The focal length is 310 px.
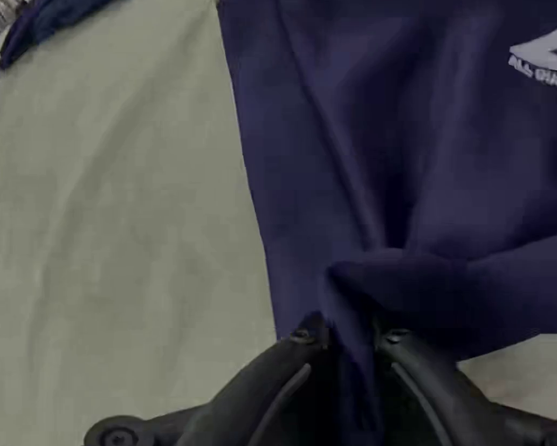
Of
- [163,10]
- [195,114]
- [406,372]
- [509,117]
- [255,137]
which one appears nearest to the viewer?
[406,372]

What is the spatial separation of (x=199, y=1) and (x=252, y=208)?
256 mm

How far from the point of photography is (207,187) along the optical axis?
171mm

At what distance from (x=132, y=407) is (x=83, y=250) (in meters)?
0.100

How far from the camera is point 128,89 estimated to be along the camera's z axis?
0.755 feet

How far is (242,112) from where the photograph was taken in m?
0.179

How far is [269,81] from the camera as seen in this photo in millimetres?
174

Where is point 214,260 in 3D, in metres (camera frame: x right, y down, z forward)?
(-0.033, 0.019, 0.154)

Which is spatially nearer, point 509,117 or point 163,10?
point 509,117

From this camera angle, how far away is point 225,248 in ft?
0.507

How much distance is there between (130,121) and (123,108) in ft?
0.074

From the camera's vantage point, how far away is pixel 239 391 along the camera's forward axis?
0.072 meters

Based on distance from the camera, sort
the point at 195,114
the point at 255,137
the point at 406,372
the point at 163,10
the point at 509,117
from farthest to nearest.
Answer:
the point at 163,10 → the point at 195,114 → the point at 255,137 → the point at 509,117 → the point at 406,372

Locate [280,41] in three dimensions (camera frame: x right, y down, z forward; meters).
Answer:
(-0.003, -0.119, 0.180)

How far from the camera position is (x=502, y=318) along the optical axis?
0.096 metres

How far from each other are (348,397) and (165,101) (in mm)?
216

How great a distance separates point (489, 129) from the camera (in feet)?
0.383

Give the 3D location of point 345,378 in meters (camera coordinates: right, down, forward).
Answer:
(0.019, 0.049, 0.088)

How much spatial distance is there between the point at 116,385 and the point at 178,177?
124mm

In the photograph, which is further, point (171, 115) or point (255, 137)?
point (171, 115)

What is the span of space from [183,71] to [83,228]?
13.7cm

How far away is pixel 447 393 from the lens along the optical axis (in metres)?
0.059

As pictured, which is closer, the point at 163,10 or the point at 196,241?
the point at 196,241
